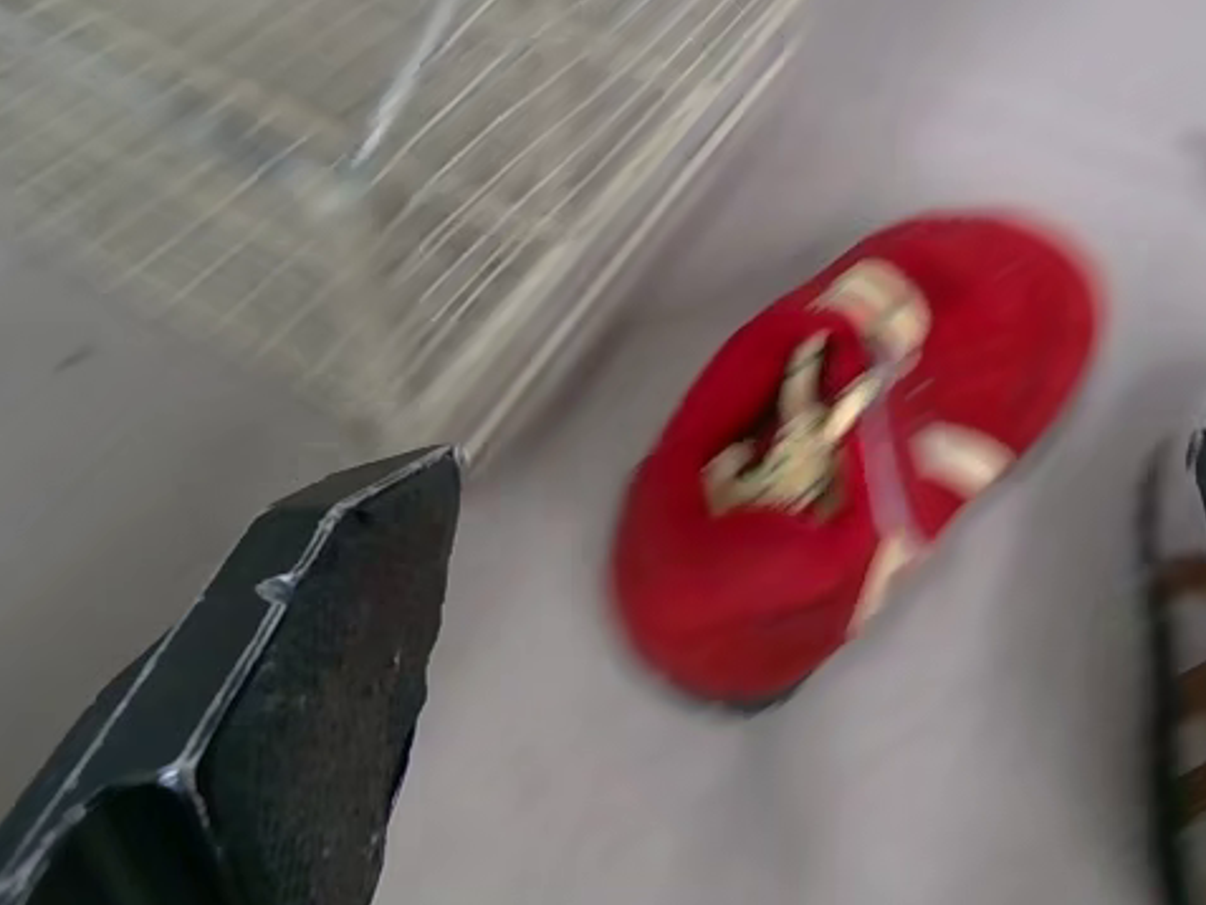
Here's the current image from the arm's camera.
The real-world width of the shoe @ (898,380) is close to 6.5 cm.
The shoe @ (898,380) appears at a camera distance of 21.7 cm.
